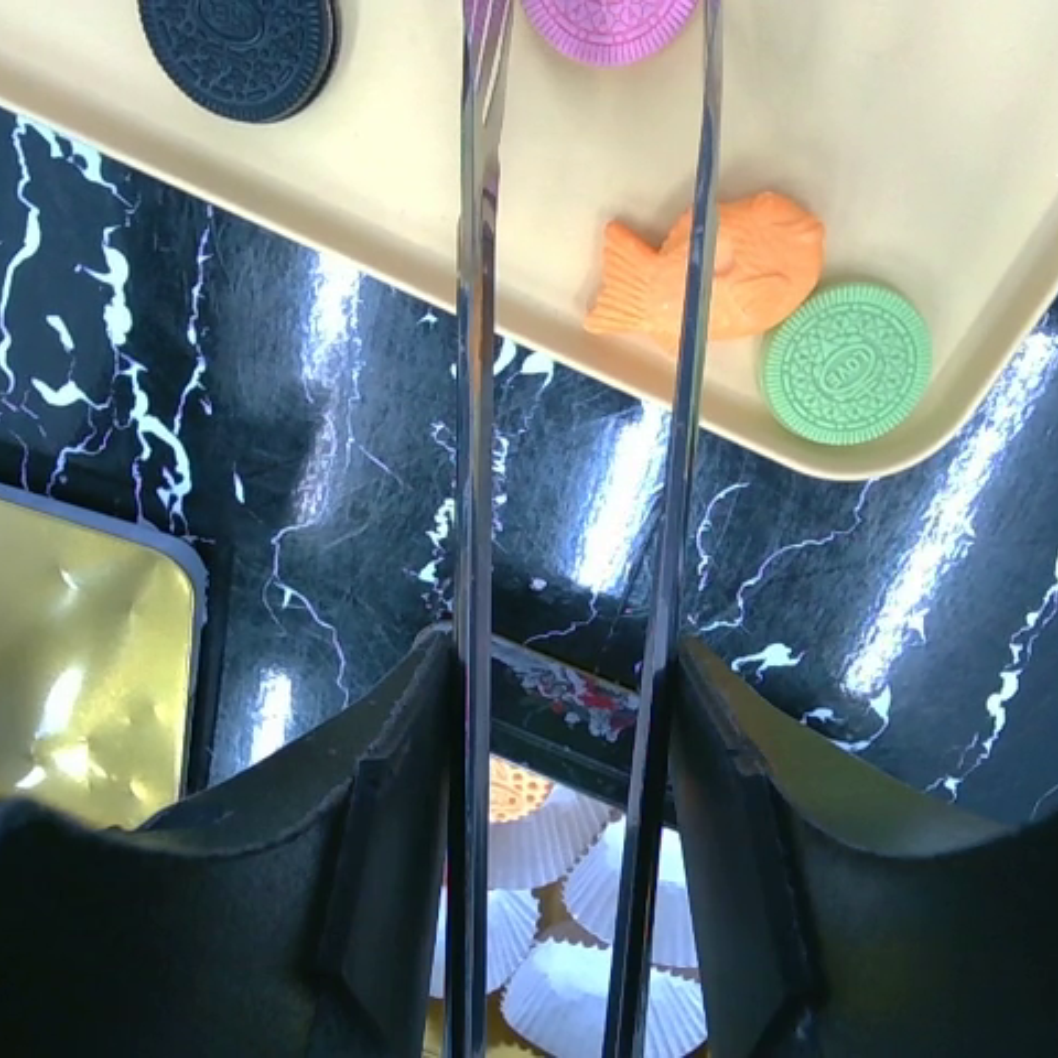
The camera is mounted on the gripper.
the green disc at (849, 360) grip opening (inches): 1.7
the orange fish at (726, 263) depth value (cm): 21.6
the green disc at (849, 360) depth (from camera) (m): 0.231
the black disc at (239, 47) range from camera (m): 0.209
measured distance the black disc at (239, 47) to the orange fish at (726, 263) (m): 0.131
